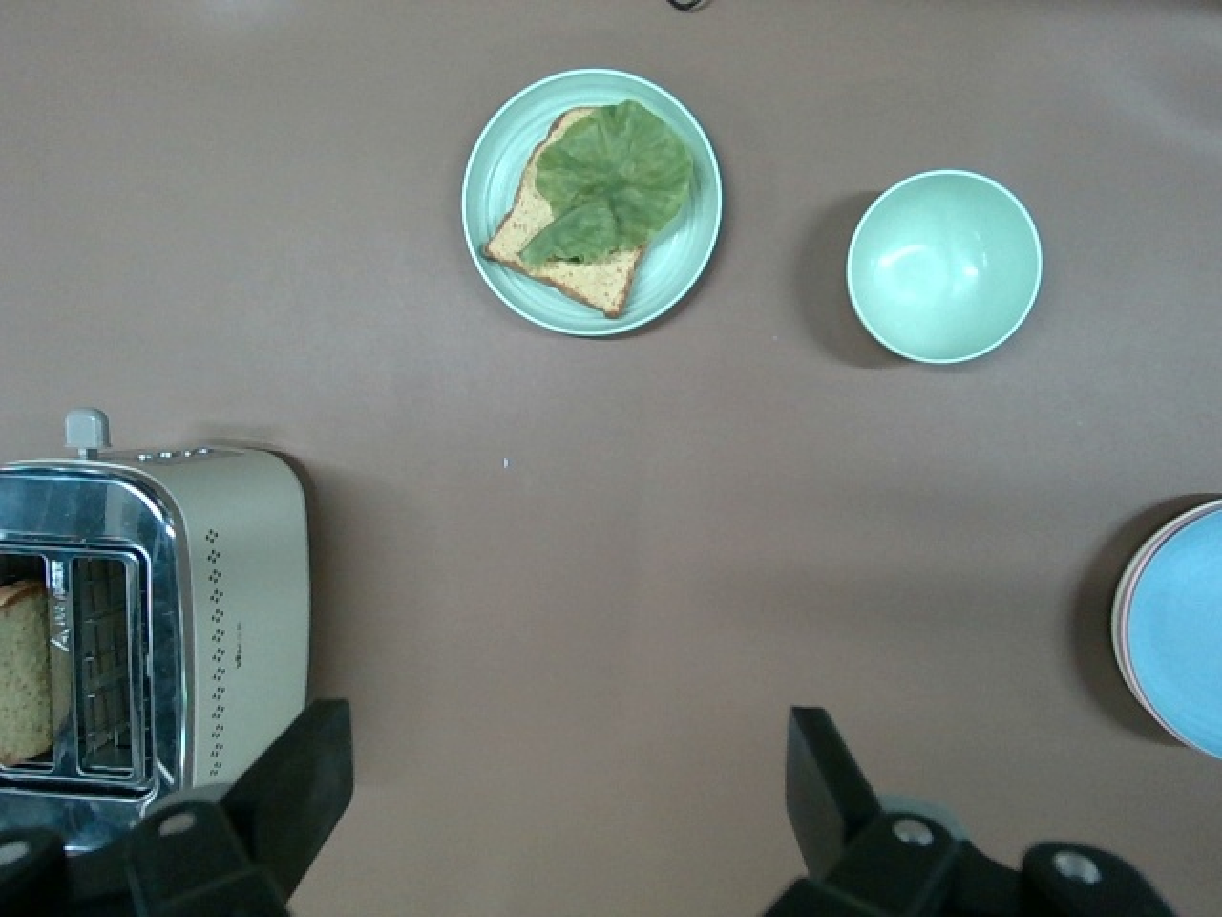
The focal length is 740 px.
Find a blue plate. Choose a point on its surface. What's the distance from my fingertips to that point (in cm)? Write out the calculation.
Where the fingertips would meet: at (570, 746), depth: about 16.4 cm
Blue plate: at (673, 266), depth: about 57.3 cm
Ahead = object depth - fingertip depth = 57.3 - 16.4 = 40.9 cm
Right of the fingertips: about 5.4 cm
Down from the fingertips: about -21.7 cm
Distance = sqrt(ahead^2 + right^2 + down^2) = sqrt(40.9^2 + 5.4^2 + (-21.7)^2) = 46.6 cm
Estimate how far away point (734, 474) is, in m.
0.593
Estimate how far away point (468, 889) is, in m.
0.637
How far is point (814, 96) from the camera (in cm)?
56.6
